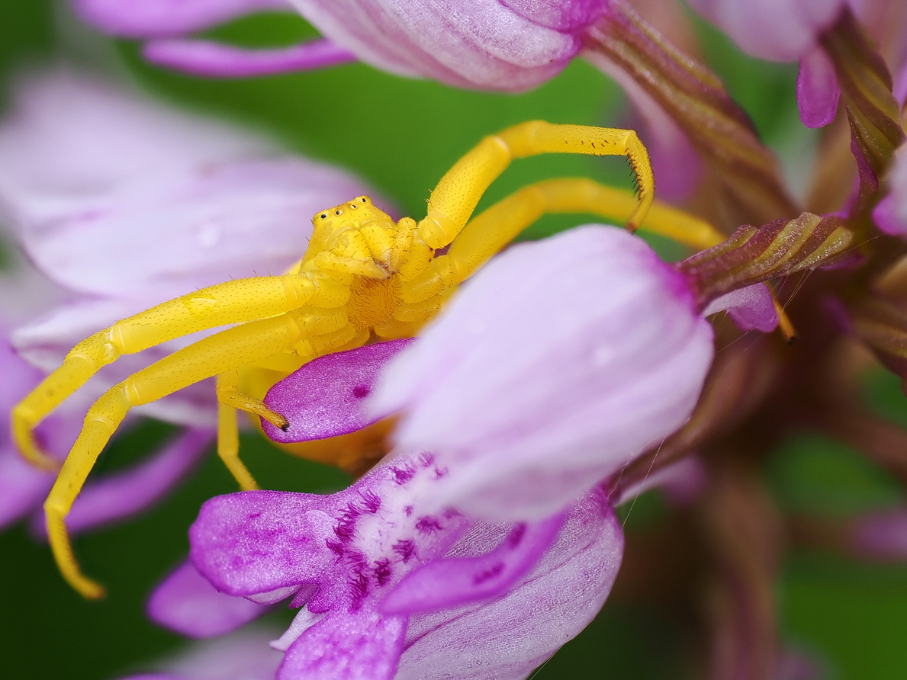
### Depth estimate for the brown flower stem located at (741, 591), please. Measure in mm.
Depth: 64 mm.

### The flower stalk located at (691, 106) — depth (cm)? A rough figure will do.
Maybe 5 cm.

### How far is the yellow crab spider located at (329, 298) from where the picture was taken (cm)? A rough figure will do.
About 5 cm from the camera.

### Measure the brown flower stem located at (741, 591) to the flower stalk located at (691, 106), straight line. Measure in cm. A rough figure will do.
It comes to 2 cm.

